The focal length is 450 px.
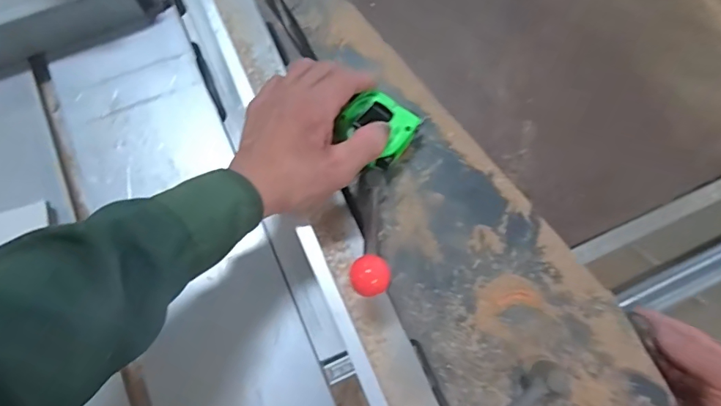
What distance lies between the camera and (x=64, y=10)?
19.00 inches

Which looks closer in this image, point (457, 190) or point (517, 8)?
point (457, 190)

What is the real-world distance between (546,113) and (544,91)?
0.085 ft

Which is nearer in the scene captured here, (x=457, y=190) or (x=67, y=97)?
(x=457, y=190)

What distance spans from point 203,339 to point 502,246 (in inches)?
11.60

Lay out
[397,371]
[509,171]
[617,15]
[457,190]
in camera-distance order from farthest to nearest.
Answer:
[617,15] > [509,171] > [457,190] > [397,371]

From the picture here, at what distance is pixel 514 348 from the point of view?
0.387 meters

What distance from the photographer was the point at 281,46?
458 mm

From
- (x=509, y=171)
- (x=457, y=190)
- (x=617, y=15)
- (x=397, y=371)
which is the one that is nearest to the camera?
(x=397, y=371)

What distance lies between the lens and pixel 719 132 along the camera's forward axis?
0.504 m

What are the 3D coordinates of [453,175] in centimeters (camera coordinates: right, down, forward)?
(8.7, -2.6, 42.4)

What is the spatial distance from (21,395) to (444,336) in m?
0.291

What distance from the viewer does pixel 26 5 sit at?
1.537ft

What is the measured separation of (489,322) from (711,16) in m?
0.471

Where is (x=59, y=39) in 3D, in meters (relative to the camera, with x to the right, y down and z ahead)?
(-0.337, -0.184, 0.509)

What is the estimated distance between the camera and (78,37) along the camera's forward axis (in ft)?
1.675

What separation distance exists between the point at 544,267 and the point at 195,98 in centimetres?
39.9

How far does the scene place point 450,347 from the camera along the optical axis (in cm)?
38.6

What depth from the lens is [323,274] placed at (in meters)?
0.366

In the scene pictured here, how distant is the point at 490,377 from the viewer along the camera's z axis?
38.1cm

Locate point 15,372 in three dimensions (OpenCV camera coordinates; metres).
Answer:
(-0.170, 0.084, 0.224)

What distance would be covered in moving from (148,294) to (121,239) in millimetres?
37

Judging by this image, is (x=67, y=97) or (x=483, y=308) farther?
(x=67, y=97)
